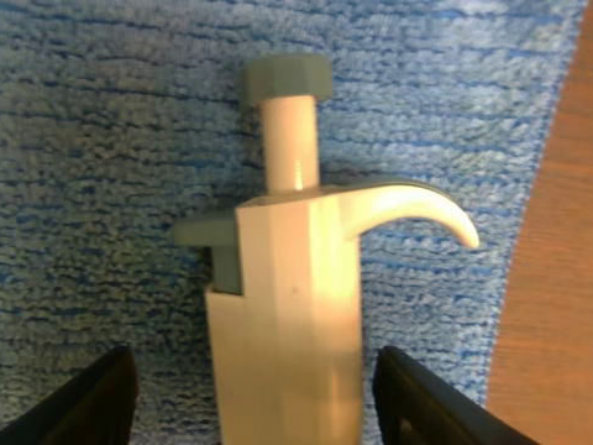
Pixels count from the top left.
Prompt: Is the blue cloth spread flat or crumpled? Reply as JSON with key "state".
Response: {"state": "spread flat"}

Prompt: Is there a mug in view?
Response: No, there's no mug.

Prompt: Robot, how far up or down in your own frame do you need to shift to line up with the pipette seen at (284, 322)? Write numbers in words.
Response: Up by one inch.

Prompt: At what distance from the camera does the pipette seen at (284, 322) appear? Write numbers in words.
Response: Three inches.

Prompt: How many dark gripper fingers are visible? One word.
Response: Two

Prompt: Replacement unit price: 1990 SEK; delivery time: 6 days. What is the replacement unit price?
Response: The replacement unit price is 1990 SEK.

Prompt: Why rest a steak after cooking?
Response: Resting lets the juices settle so less runs out when the steak is cut.

